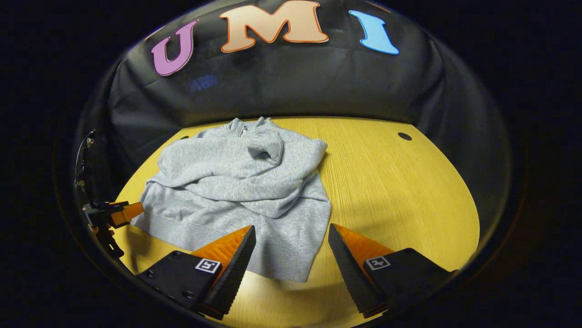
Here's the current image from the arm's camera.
The Euclidean distance from the surface at [326, 78] to the sweater at [236, 182] measures 0.479 m.
The Euclidean distance from the surface at [292, 84] to the surface at [327, 122] measures 0.204 m.
The Euclidean distance from the surface at [366, 80] to the surface at [217, 241] measures 0.627 m.
The Euclidean distance from the surface at [302, 113] to the surface at [191, 248] measures 0.568 m.
The camera's distance to the sweater at [236, 182] comes out to 0.227 m.
